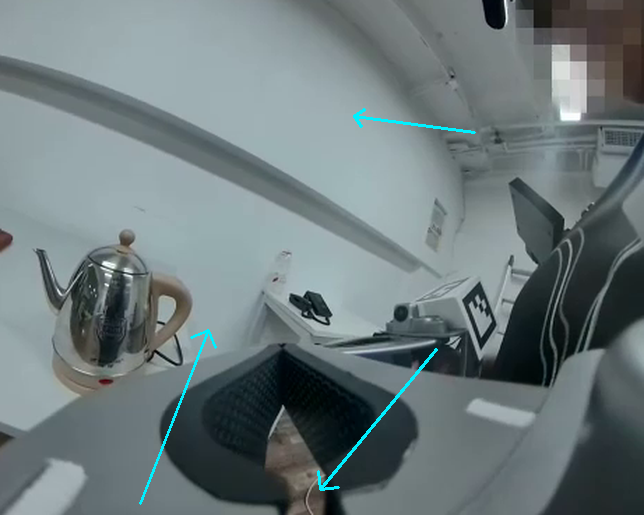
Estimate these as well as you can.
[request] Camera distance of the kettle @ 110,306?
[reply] 0.18 m
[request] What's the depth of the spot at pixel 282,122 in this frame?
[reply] 1.05 m
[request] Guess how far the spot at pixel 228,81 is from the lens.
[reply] 0.82 m
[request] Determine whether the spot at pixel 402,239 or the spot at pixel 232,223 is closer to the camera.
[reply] the spot at pixel 232,223
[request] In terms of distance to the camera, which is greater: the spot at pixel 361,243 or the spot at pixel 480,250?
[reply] the spot at pixel 480,250
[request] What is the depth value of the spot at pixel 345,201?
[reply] 1.45 m
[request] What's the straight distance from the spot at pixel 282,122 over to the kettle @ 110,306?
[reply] 1.21 m
